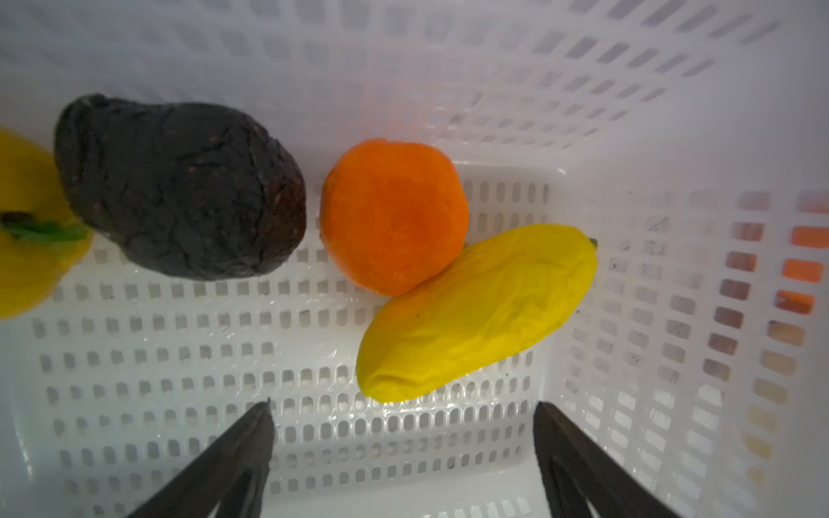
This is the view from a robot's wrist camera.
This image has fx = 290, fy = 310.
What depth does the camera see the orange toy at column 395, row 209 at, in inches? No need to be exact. 4 in
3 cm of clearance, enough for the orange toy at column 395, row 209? nope
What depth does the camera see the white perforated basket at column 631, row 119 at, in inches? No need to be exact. 5 in
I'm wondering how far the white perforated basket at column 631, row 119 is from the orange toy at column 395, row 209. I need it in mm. 104 mm
